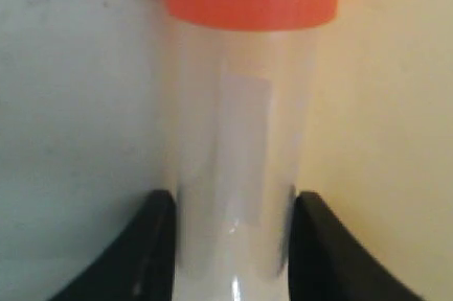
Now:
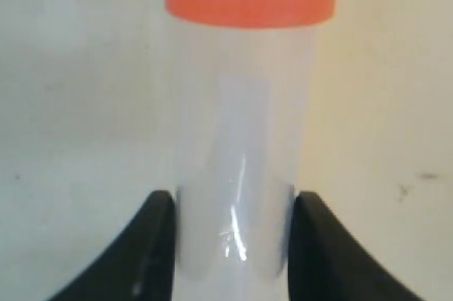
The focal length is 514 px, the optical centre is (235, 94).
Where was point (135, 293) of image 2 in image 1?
on the gripper
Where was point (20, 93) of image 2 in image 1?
out of view
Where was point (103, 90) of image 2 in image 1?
[77, 68]
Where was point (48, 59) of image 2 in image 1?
out of view
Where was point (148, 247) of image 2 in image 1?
on the gripper
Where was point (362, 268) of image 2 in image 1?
on the gripper
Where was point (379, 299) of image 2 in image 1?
on the gripper
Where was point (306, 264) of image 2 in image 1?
on the gripper
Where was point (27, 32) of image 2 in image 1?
out of view
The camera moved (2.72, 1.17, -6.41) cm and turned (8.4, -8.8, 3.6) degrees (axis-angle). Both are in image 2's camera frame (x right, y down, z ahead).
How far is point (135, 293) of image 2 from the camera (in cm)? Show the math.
Match in image 1: it moves with the camera, so can't triangulate
Depth by eye ≈ 7.5 cm
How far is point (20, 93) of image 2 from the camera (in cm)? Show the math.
Match in image 1: out of view, so can't triangulate
Depth by eye ≈ 15.0 cm
